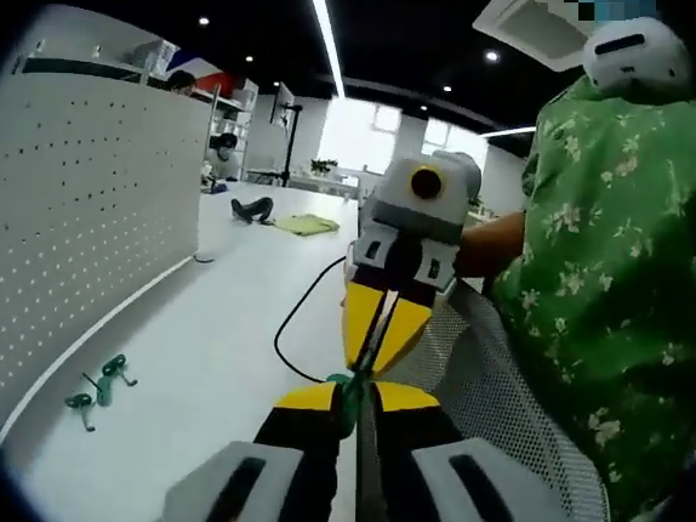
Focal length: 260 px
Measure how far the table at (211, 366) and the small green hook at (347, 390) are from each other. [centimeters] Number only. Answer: 27.0
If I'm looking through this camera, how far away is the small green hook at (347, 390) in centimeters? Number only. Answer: 10.5
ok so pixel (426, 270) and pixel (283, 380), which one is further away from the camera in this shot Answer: pixel (283, 380)
